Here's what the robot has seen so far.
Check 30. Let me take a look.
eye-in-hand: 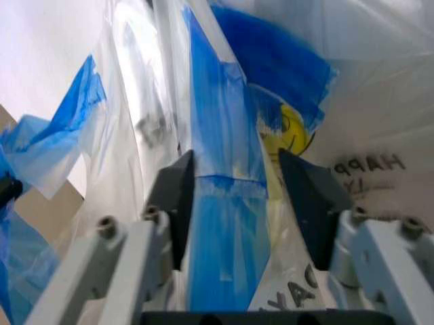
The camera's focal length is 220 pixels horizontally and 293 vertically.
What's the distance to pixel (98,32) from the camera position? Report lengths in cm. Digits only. 34.8
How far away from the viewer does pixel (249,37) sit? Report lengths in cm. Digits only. 17.9
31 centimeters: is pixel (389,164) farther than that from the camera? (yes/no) no
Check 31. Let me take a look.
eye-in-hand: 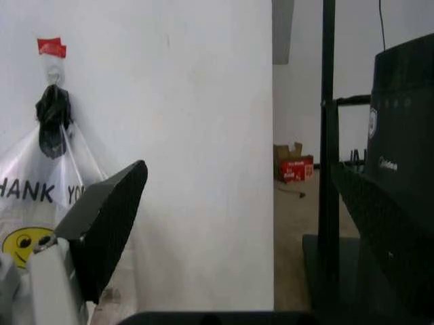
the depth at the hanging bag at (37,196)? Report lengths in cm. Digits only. 45.5
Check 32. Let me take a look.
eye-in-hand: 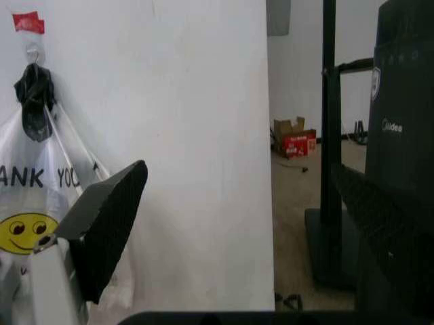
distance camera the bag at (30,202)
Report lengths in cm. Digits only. 43.5
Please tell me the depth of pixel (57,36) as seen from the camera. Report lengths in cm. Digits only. 46.9
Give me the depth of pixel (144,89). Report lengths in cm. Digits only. 50.0
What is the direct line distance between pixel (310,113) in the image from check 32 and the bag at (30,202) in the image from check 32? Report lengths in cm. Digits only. 244.9
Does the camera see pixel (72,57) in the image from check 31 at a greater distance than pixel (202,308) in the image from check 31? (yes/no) no
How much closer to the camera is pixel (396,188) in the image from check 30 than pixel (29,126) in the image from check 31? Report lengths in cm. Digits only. 30.6
